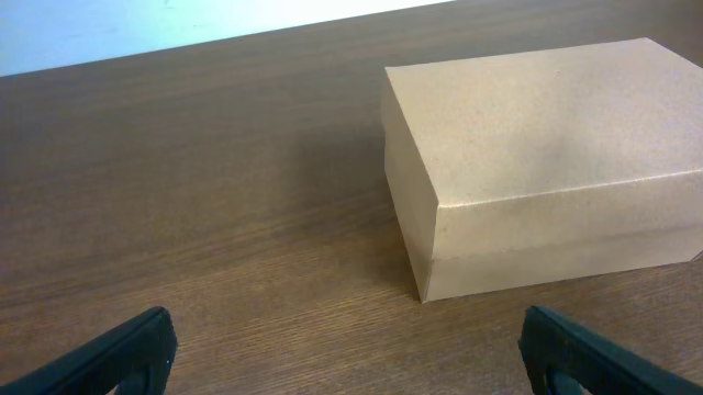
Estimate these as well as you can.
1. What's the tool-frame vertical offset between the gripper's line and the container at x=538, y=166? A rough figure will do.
Up 10 millimeters
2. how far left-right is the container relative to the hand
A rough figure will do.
Right 92 millimeters
